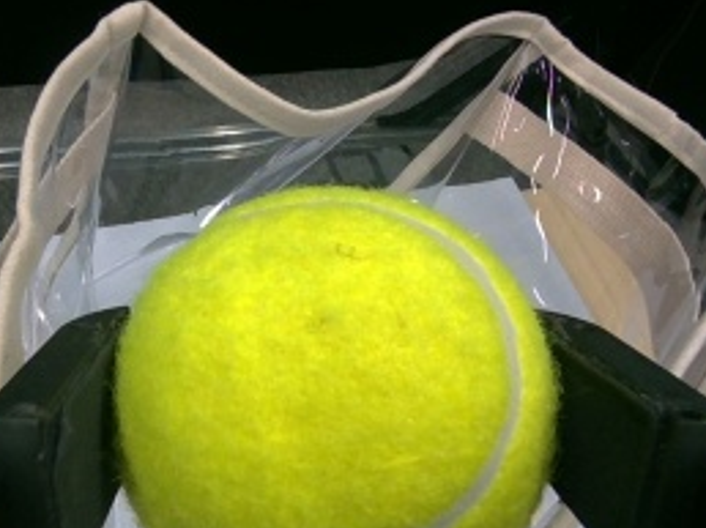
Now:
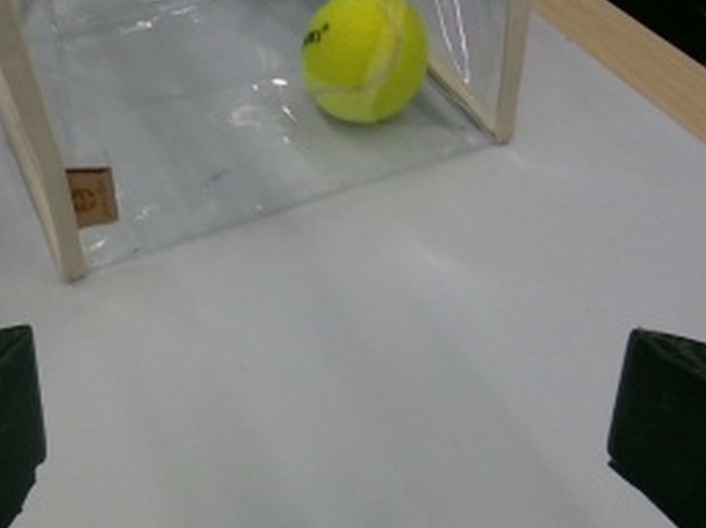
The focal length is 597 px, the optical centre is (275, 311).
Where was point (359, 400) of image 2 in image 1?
out of view
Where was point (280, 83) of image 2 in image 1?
hidden
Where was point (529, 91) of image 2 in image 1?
hidden
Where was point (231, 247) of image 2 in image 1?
out of view
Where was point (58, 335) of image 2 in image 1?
out of view
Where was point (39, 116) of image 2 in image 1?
out of view
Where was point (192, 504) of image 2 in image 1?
out of view
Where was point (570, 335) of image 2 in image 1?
out of view
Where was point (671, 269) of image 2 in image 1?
out of view
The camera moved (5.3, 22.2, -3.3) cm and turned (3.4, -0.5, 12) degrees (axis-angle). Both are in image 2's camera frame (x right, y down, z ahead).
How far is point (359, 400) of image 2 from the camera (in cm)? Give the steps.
In image 1: out of view, so can't triangulate
Depth by eye ≈ 24.1 cm
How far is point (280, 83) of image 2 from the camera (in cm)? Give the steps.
In image 1: hidden, so can't triangulate
Depth by eye ≈ 35.9 cm
